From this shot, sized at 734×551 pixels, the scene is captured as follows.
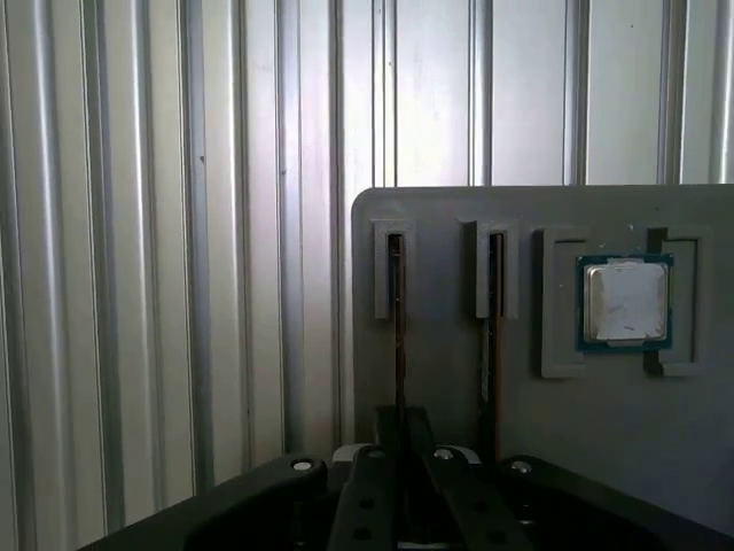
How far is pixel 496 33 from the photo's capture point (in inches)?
7.21

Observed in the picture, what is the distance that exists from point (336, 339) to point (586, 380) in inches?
4.09

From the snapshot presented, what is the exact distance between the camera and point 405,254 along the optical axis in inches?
6.84

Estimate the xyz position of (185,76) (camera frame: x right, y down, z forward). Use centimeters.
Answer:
(-7.6, -8.5, 18.6)

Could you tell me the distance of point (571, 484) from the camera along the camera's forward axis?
0.095 metres

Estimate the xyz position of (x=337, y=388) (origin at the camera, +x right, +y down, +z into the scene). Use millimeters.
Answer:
(-13, 46, 193)

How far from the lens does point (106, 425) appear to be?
0.195m

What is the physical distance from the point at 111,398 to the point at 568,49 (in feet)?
0.794

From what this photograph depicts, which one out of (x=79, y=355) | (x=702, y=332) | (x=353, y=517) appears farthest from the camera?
(x=79, y=355)

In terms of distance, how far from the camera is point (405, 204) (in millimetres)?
179

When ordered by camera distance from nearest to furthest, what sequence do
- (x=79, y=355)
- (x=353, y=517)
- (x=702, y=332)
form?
(x=353, y=517) < (x=702, y=332) < (x=79, y=355)

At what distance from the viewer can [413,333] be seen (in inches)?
7.15

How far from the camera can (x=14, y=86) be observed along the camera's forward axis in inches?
7.34

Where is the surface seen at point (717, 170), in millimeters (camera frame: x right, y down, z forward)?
(145, -46, 186)

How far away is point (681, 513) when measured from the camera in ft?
0.616

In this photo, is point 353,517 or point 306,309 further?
point 306,309

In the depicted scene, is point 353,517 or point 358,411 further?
point 358,411

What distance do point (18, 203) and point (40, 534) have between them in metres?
0.145

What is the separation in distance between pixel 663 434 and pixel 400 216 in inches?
5.55

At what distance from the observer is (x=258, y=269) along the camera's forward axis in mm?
190

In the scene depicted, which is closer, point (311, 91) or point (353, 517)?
point (353, 517)

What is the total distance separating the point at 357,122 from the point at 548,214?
8.5cm

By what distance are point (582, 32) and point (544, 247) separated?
0.303 ft
